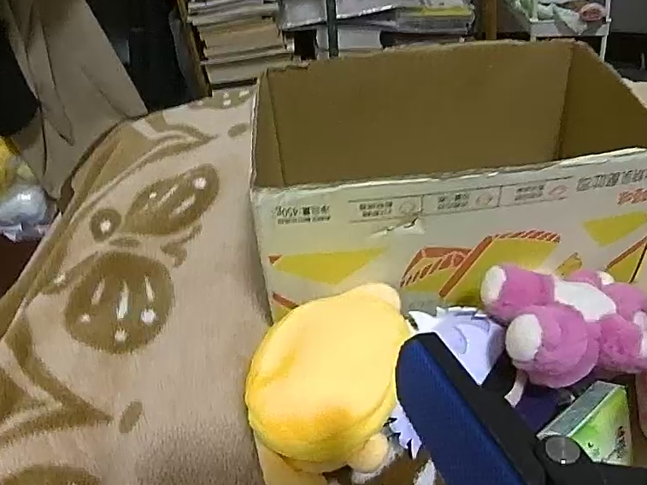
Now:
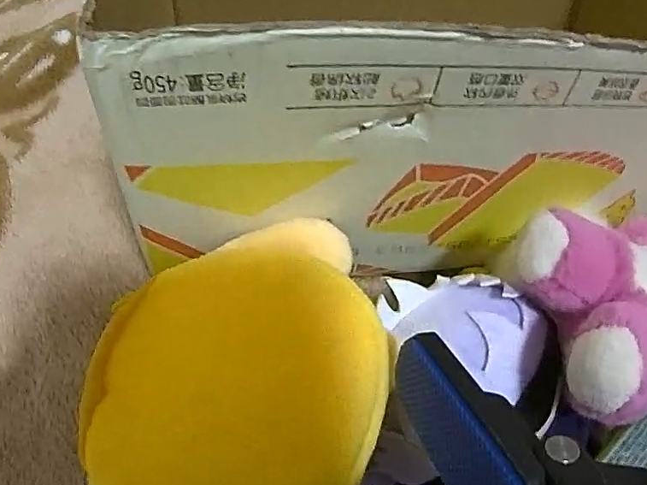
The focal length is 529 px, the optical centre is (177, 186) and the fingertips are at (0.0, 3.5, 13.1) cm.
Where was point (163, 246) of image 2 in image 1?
[284, 306]
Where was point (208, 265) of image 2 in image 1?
[313, 307]
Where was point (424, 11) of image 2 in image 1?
[418, 163]
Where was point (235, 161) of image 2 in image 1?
[326, 251]
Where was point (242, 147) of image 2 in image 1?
[329, 243]
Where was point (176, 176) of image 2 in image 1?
[295, 261]
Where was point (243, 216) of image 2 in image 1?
[330, 284]
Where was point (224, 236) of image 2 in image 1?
[319, 296]
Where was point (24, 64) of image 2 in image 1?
[173, 202]
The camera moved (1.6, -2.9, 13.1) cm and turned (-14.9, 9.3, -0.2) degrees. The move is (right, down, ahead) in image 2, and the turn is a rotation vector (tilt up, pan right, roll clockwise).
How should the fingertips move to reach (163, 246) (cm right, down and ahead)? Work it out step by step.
In image 1: (284, 306)
Lens distortion: too large to triangulate
Depth by eye ≈ 17.9 cm
Right of the camera = (x − centre x) × depth / focal length = (163 − 177) × 17.9 / 529 = -0.5 cm
Down from the camera = (y − centre y) × depth / focal length = (246 − 186) × 17.9 / 529 = 2.0 cm
From the fingertips = (right, down, depth) − fingertips = (-0.5, 2.0, 17.9) − (0.0, 3.5, 13.1) = (-0.5, -1.5, 4.8) cm
Would closing now pinch that exact spot? no
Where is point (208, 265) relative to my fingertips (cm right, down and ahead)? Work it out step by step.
In image 1: (313, 307)
Lens distortion: too large to triangulate
Depth by eye ≈ 13.8 cm
Right of the camera = (x − centre x) × depth / focal length = (208 − 177) × 13.8 / 529 = 0.8 cm
Down from the camera = (y − centre y) × depth / focal length = (265 − 186) × 13.8 / 529 = 2.1 cm
From the fingertips = (right, down, depth) − fingertips = (0.8, 2.1, 13.8) − (0.0, 3.5, 13.1) = (0.8, -1.4, 0.7) cm
Would closing now pinch that exact spot? maybe
